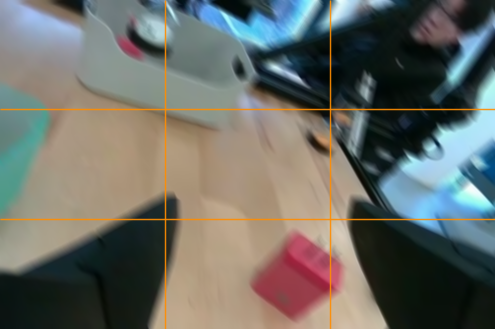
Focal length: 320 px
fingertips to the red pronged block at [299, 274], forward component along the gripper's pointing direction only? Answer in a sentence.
Measured along the approach axis, the fingertips are short of the red pronged block at [299, 274] by 0.092 metres.

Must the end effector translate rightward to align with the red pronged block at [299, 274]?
yes

